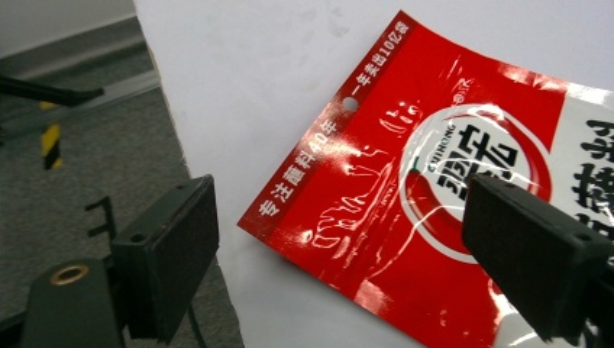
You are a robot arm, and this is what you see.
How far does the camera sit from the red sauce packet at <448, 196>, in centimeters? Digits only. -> 13.9
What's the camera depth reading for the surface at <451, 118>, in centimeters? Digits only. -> 16.0
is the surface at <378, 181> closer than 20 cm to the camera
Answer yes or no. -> yes
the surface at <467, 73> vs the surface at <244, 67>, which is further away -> surface at <244, 67>
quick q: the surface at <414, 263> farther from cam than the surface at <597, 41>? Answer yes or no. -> no
